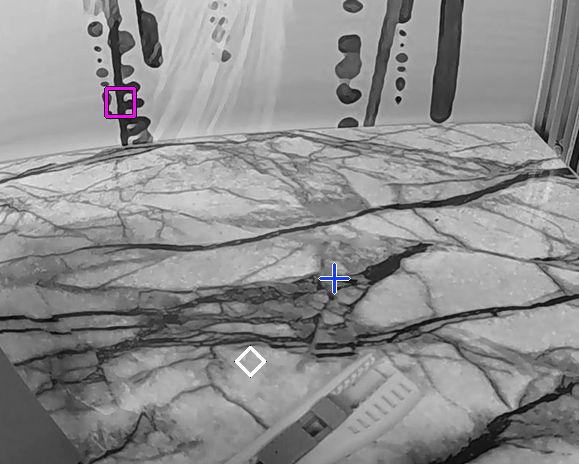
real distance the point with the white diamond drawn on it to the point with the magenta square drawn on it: 11.5 inches.
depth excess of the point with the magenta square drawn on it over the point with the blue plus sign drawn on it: 5.8 inches.
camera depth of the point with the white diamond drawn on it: 9.3 inches.
